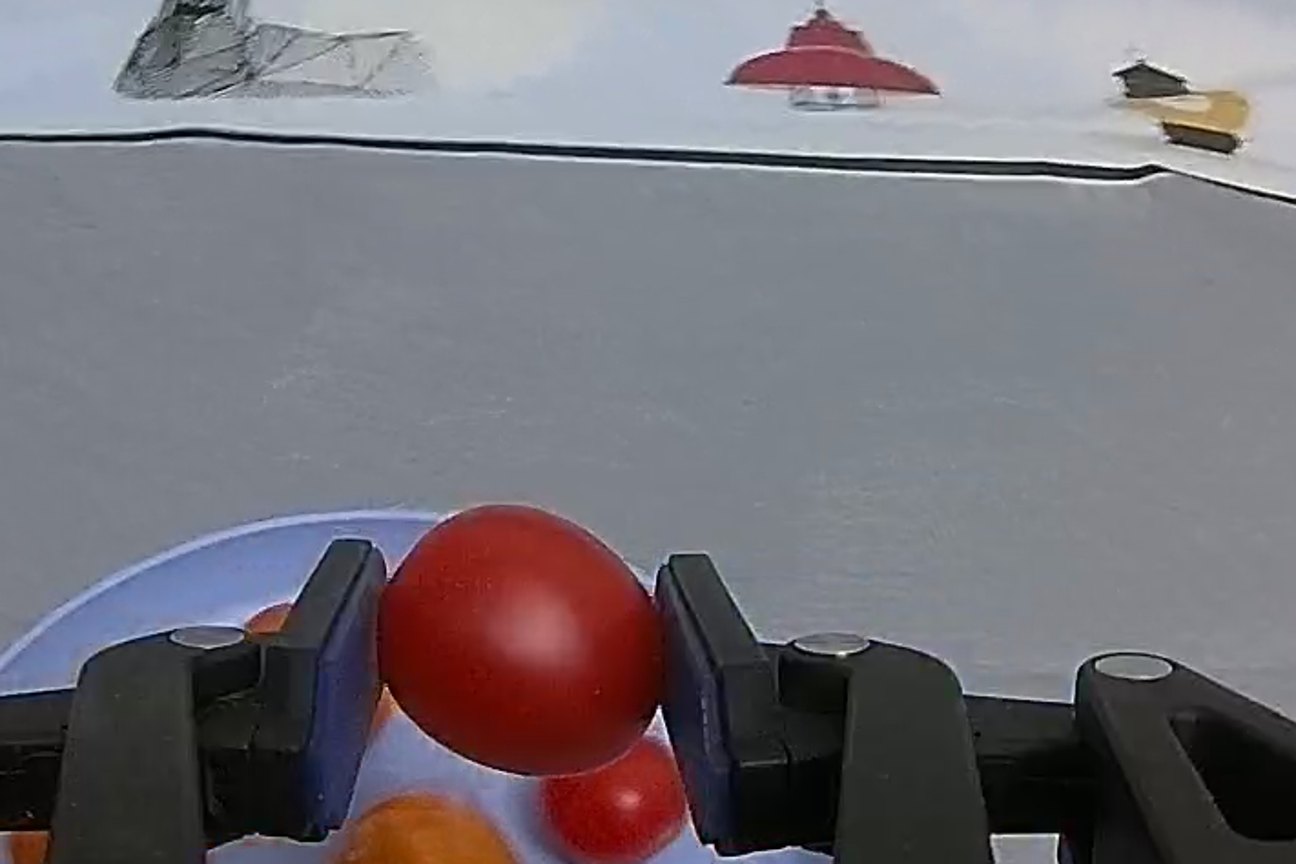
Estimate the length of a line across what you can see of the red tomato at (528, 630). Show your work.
Actual span ≈ 2.6 cm
Opposite edges: (466, 755), (580, 529)
Span in pixels = sqrt((580 - 466)^2 + (755 - 529)^2) = 253 px
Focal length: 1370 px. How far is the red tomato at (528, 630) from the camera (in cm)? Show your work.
Depth = focal length * actual span / span in pixels = 1370 * 2.6 / 253 = 14.1 cm
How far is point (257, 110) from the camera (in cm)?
50.6
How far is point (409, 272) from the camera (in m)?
0.44
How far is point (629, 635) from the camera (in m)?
0.13
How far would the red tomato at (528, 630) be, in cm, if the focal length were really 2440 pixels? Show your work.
Depth = focal length * actual span / span in pixels = 2440 * 2.6 / 253 = 25.1 cm
